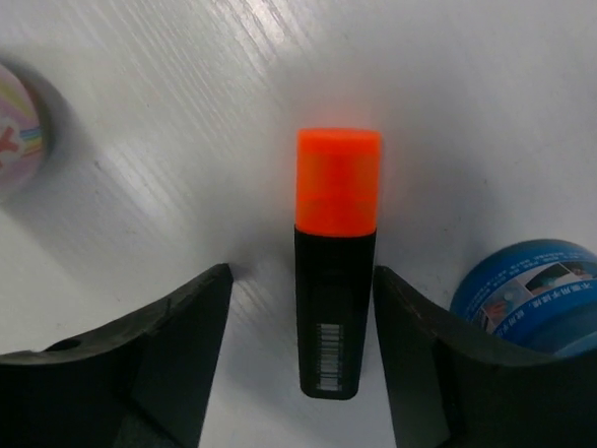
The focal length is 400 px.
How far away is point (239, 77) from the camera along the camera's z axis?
126 millimetres

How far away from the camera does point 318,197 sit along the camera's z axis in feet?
0.41

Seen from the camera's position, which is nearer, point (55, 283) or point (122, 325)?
point (122, 325)

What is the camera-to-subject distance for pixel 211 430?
0.597 feet

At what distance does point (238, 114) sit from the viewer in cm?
13.0

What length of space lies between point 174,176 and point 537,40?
0.12 m

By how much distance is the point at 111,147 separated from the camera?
136mm

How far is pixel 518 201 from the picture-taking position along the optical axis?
0.14m

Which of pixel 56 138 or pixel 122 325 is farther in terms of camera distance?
pixel 56 138

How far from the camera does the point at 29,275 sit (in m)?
0.16

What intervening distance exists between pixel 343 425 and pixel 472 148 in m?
0.13

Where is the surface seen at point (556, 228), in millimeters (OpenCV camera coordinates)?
(93, 1, 139)

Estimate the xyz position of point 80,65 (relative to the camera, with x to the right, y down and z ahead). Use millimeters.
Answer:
(-69, -50, 127)

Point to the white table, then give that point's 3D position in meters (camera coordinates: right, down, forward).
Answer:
[489,83], at (0.061, -0.044, 0.123)

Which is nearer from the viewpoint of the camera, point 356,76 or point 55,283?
point 356,76

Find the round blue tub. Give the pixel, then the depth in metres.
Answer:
(545, 297), 0.113 metres

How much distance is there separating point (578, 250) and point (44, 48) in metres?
0.19

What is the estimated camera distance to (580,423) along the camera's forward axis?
36mm

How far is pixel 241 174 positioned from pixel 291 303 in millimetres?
54
